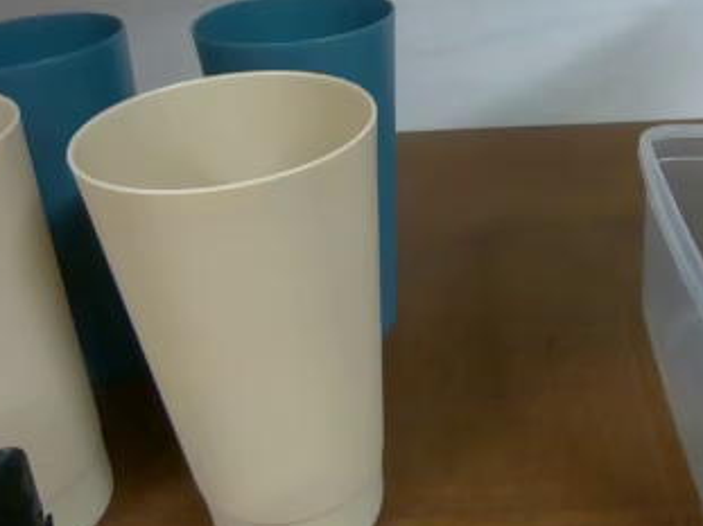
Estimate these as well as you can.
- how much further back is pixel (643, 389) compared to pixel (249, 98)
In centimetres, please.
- 8.4 centimeters
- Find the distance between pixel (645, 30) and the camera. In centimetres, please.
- 56.3 centimeters
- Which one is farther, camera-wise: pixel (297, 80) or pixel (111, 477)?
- Pixel (111, 477)
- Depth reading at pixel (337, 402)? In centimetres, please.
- 23.7 centimeters
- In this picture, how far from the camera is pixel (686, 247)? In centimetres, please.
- 26.5 centimeters
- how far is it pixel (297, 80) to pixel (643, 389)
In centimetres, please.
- 21.8 centimeters
